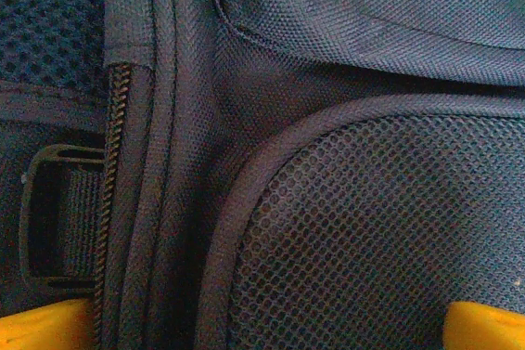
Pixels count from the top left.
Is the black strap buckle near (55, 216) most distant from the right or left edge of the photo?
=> Right
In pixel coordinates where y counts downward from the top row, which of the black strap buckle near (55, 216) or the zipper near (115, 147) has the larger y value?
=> The black strap buckle
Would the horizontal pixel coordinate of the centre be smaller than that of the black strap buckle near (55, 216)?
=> No
